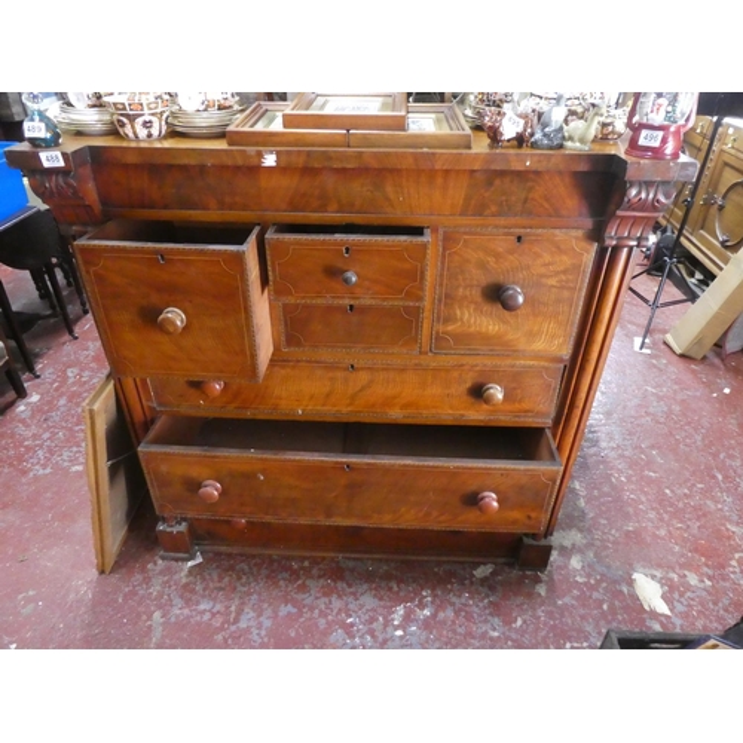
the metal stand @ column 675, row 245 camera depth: 2.3 metres
